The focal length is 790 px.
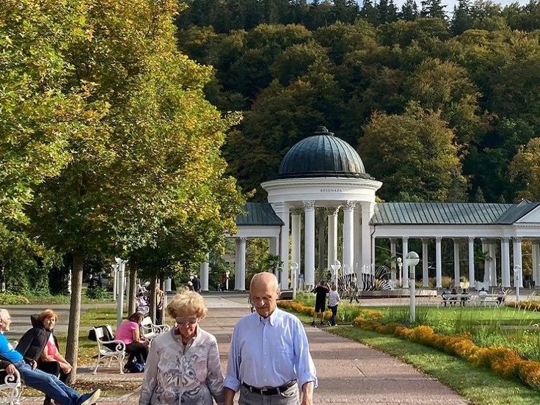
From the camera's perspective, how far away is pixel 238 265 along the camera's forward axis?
2457 inches

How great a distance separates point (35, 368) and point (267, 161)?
226 feet

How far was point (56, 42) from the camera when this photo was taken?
967 cm

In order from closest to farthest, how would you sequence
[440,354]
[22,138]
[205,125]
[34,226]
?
[22,138], [34,226], [440,354], [205,125]

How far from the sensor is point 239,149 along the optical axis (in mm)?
79276

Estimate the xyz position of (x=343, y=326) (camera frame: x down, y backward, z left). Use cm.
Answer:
(414, -2618, -243)

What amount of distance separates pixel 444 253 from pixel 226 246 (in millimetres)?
50670

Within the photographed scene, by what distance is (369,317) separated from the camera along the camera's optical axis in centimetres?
2667

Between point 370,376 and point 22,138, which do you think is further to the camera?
point 370,376

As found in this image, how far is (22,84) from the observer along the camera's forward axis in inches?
312

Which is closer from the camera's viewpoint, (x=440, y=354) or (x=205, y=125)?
(x=440, y=354)

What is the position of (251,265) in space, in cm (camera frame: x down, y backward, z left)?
(531, -6670, 158)

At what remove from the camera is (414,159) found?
73.3 meters

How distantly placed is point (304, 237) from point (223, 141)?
40.1 m

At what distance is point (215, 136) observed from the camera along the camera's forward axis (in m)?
20.9

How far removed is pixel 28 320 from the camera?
28953 mm

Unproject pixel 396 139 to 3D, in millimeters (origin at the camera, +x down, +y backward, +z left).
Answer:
(-5811, -72702, -11610)

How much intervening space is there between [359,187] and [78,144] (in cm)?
4887

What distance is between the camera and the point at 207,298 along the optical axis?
165 feet

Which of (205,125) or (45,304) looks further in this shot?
(45,304)

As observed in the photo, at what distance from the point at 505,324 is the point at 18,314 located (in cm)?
1941

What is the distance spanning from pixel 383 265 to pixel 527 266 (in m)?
15.0

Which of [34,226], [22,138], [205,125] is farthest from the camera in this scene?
[205,125]
